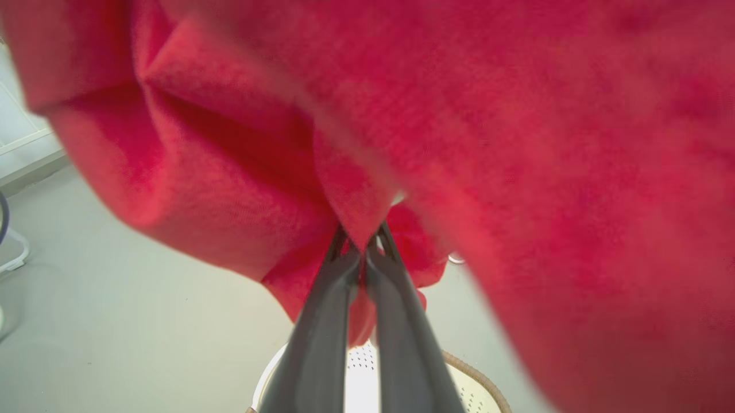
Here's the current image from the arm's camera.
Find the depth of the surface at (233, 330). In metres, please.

about 0.577 metres

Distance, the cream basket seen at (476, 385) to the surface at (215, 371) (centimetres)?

about 47.1 centimetres

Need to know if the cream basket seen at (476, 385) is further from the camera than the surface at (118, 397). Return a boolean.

false

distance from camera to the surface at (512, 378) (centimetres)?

about 45.2 centimetres

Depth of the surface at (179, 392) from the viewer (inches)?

about 19.3 inches

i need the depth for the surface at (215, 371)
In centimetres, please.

about 52.2 centimetres

